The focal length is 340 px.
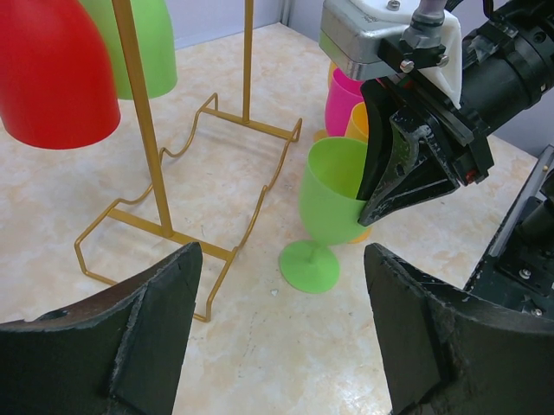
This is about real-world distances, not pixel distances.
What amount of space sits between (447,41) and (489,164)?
10.4 cm

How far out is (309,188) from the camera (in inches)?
11.38

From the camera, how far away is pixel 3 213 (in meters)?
0.400

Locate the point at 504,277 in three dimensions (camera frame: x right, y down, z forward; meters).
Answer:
(0.297, 0.093, 0.446)

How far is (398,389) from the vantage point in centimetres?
10.5

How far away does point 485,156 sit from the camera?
21.0 cm

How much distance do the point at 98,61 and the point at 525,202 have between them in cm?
63.1

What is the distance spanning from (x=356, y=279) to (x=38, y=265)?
36.1cm

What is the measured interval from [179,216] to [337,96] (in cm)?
24.6

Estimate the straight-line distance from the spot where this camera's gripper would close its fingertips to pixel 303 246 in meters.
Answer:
0.284

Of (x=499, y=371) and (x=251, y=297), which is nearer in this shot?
(x=499, y=371)

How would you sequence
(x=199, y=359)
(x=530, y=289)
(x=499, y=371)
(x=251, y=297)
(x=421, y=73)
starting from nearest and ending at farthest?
1. (x=499, y=371)
2. (x=421, y=73)
3. (x=199, y=359)
4. (x=251, y=297)
5. (x=530, y=289)

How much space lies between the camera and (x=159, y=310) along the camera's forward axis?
10.0 centimetres

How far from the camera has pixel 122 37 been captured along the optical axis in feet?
0.682

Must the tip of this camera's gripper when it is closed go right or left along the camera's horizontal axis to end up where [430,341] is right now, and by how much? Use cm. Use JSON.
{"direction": "right", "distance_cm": 3.5}

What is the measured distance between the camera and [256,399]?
31.2 centimetres

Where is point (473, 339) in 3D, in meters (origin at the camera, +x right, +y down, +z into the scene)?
(0.036, 0.025, 0.063)

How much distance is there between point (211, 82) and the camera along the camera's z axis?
25.99 inches

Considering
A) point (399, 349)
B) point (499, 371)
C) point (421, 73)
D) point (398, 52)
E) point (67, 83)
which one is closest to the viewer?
point (499, 371)

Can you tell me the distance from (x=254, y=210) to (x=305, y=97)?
12.72 inches

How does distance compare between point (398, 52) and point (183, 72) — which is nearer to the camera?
point (398, 52)

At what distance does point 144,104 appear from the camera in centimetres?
24.3

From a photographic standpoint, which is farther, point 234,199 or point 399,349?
point 234,199

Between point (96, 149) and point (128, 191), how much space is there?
0.102 metres

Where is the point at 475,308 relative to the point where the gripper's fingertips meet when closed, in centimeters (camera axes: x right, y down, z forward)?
(4.4, 0.4, -7.2)

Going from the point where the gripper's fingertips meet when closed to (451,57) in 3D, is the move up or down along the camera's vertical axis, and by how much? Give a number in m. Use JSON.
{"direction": "up", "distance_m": 0.092}

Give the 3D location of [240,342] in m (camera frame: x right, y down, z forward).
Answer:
(-0.042, 0.137, 0.344)
